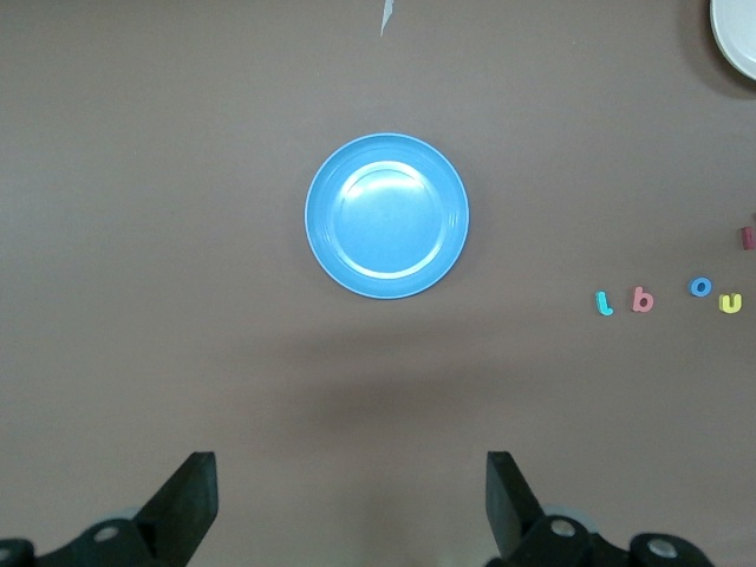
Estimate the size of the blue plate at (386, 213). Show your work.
Actual span ≈ 19.6 cm
Edge pixels: (386, 134), (386, 298)
Span in pixels = 298 − 134 = 164 px
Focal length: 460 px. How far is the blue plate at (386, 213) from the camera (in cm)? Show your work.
Distance from the camera = focal length × actual span / span in pixels = 460 × 19.6 / 164 = 55.0 cm
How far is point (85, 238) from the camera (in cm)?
58.0
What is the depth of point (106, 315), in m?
0.595
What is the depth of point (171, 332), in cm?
59.7
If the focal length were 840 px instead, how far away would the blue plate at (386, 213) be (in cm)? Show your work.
Distance from the camera = focal length × actual span / span in pixels = 840 × 19.6 / 164 = 100.4 cm
